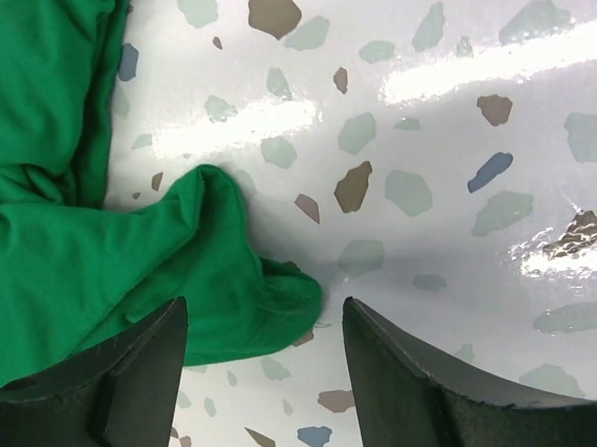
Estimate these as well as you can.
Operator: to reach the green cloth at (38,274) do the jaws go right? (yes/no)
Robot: no
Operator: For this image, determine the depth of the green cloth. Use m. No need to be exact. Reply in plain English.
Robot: 0.17 metres from the camera.
